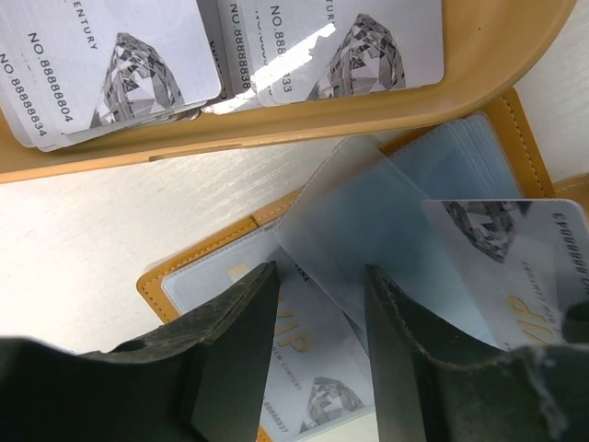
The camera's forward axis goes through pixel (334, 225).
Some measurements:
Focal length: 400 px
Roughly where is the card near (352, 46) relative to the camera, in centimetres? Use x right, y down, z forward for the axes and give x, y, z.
(0.5, -5.5, 12.1)

